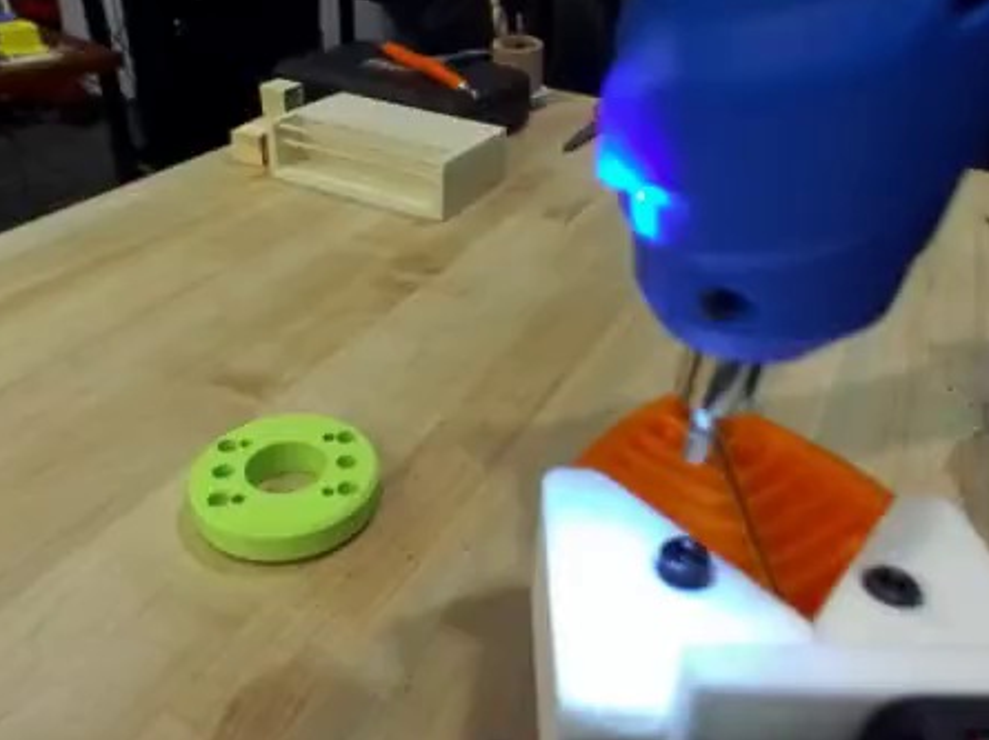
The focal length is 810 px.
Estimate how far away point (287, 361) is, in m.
0.50
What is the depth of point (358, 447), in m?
0.40
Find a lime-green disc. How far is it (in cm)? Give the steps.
Location: (281, 490)
Endpoints: (187, 488), (378, 488)
Span in pixels = 378 - 187 = 191 px
Physical span ≈ 8.7 cm
Depth = focal length * physical span / span in pixels = 810 * 8.7 / 191 = 36.9 cm
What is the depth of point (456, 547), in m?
0.38
